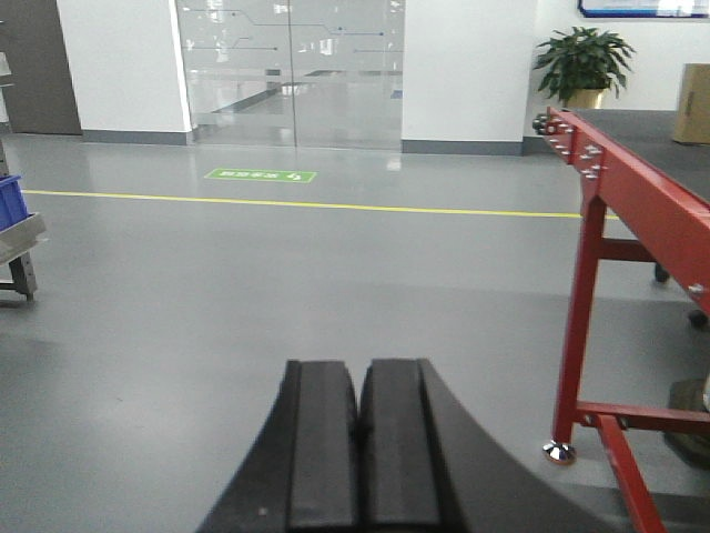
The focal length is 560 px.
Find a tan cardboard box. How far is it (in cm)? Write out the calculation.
Pixel: (691, 130)
Endpoints: (691, 63), (691, 142)
Apparent size = 142 − 63 = 79 px
Real size ≈ 16.3 cm
Distance = focal length × real size ÷ apparent size = 560 × 16.3 ÷ 79 = 115.5 cm
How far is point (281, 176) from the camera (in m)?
3.792
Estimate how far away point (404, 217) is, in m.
2.990
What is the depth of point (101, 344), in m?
1.843
